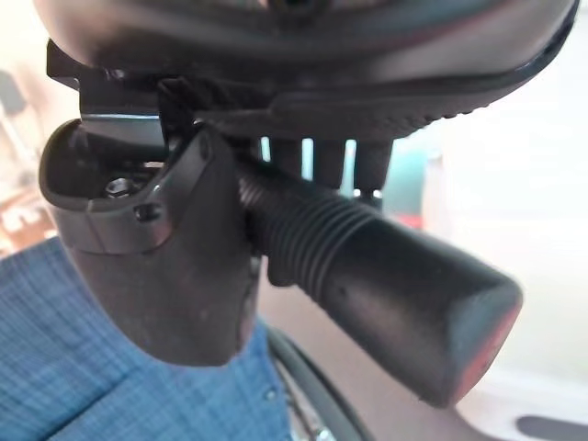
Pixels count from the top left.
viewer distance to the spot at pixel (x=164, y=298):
70 mm
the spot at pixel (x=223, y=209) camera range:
74 mm
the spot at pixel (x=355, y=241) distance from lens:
70 mm
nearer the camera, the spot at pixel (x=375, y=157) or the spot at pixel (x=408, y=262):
the spot at pixel (x=408, y=262)
